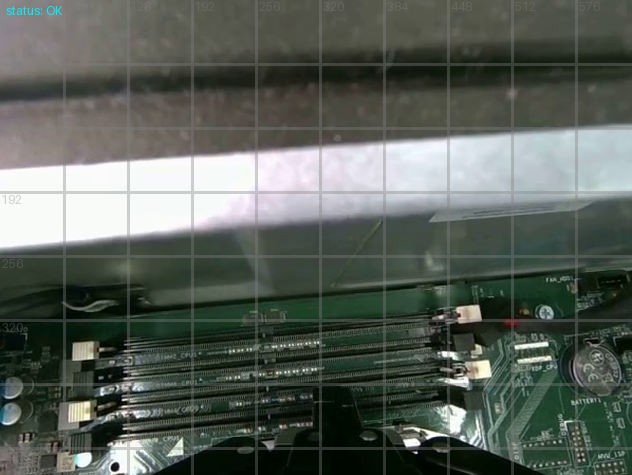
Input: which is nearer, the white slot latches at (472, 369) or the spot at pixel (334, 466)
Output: The spot at pixel (334, 466)
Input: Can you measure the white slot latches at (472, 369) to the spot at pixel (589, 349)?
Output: 55 millimetres
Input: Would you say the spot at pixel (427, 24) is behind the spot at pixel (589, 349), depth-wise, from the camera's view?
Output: No
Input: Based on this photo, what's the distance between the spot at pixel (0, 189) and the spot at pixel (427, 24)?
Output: 31 millimetres
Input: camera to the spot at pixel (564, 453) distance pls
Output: 165 millimetres
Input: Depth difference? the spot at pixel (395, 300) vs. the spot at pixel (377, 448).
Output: 71 millimetres
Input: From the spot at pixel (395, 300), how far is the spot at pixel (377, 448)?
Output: 77 millimetres
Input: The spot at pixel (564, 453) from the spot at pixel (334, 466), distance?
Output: 126 millimetres
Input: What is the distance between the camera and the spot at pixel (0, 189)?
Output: 27 millimetres
